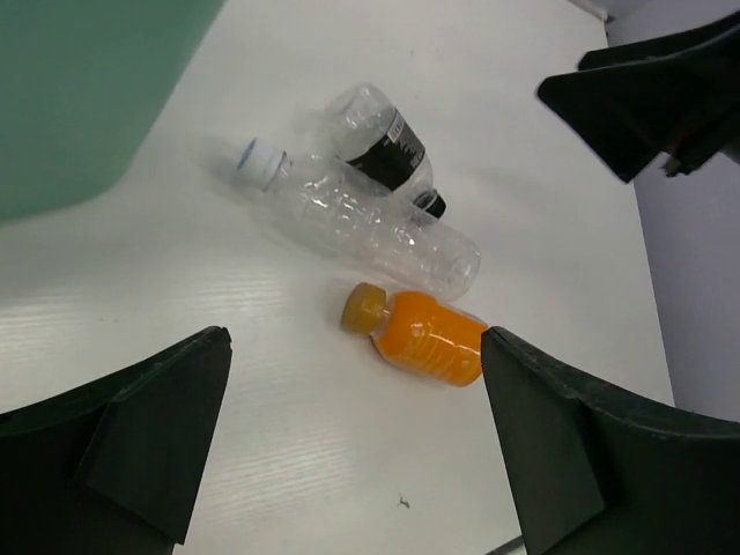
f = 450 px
**A scan reads the image's pixels row by row starting from the bottom. Which does it reach first, the orange bottle at 420,334 or the white cap at 260,161?**
the orange bottle

**With the camera's rightward direction counted as positive, is the sideways correction the gripper needs to line up with the white cap at 260,161 negative or positive?**
negative

**A caption banner slides in from one edge of the photo. From which edge, bottom or top, must it come to cover the orange bottle at 420,334 before the white cap at 260,161?**
bottom

**If the white cap at 260,161 slid steadily leftward across the picture while the orange bottle at 420,334 stayed put, would their side-to-side gap shrink at first?**
no

